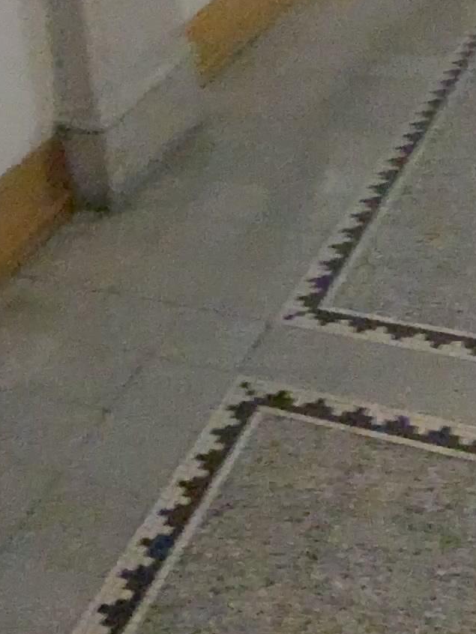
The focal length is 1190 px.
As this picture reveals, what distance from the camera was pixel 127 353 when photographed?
2.59 metres

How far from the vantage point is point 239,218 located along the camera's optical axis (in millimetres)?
3060

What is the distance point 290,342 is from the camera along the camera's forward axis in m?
2.60

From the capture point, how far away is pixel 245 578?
6.68 feet

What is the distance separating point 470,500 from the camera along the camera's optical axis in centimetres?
217

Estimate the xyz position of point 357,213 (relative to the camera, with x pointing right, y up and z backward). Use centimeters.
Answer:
(30, 26, -305)

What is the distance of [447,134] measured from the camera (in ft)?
11.2

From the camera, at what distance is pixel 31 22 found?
9.47 feet

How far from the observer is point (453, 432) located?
233 centimetres

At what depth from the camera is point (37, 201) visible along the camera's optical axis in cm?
302
